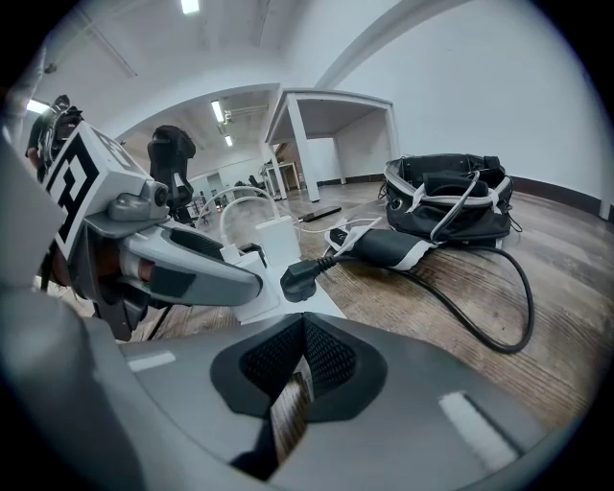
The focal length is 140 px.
Q1. Quick one: depth of pixel column 200, row 147 (mm)? Use a full sentence.
A1. In this image, the depth of pixel column 200, row 147 is roughly 4322 mm.

Q2. Quick one: depth of pixel column 363, row 162 (mm)? Use a full sentence.
A2. In this image, the depth of pixel column 363, row 162 is roughly 1550 mm.

Q3. Quick one: depth of pixel column 309, row 279 (mm)? Use a full sentence.
A3. In this image, the depth of pixel column 309, row 279 is roughly 137 mm.

Q4. Quick one: depth of pixel column 367, row 297 (mm)? Use a full sentence.
A4. In this image, the depth of pixel column 367, row 297 is roughly 154 mm.

Q5. Quick one: depth of pixel column 408, row 197 (mm)? Use a full sentence.
A5. In this image, the depth of pixel column 408, row 197 is roughly 234 mm.

Q6. Quick one: depth of pixel column 274, row 182 (mm)? Use a full sentence.
A6. In this image, the depth of pixel column 274, row 182 is roughly 4190 mm.

Q7. camera to pixel column 320, row 238 distance pls
Measure in mm. Use a full sentence.
A7. Along the camera's viewing axis, pixel column 320, row 238 is 351 mm out.

